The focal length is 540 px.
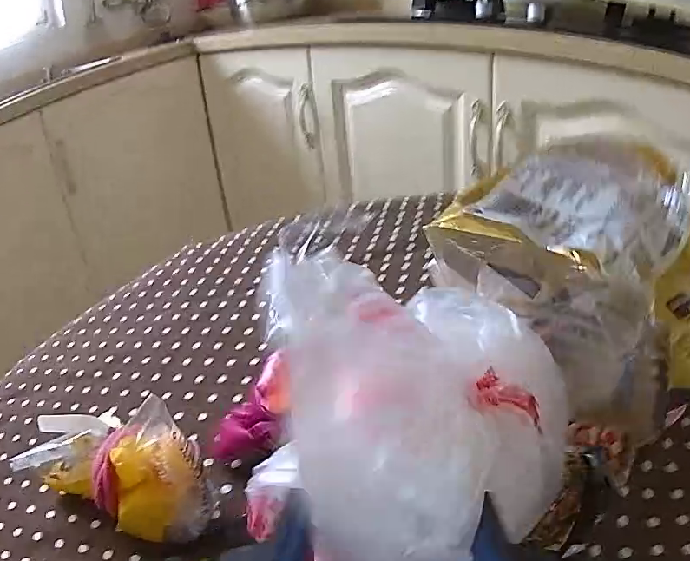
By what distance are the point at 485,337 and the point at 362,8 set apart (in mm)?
1626

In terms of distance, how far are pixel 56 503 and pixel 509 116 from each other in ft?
2.65

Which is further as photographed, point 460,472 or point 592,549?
point 592,549

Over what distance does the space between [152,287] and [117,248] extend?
3.455 ft

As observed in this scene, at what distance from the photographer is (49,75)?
4.557 ft

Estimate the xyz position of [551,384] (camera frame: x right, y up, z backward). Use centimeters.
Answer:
(5.4, -2.6, -13.2)

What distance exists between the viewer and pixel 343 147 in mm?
1084

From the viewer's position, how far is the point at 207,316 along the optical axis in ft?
0.91

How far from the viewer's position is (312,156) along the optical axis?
1.16m

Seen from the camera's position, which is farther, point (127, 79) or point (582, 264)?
point (127, 79)

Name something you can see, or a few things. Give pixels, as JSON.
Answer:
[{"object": "clear plastic bag", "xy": [413, 432]}]

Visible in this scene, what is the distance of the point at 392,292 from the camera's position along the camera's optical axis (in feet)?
0.90

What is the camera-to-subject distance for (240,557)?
8.8 centimetres

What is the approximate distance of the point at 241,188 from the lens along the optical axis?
140.4 centimetres

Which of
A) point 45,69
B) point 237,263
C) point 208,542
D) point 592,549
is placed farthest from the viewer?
point 45,69

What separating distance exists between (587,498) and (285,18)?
1599mm

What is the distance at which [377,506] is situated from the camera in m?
0.10

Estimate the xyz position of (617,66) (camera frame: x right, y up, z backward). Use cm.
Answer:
(36.7, 31.5, -63.8)
